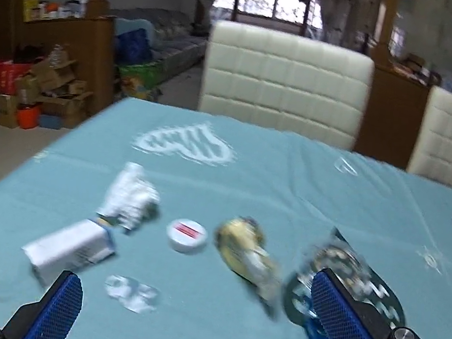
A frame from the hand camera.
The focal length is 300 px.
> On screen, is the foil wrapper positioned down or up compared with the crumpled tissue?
down
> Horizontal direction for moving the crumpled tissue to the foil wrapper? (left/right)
right
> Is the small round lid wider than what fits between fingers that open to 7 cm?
No.
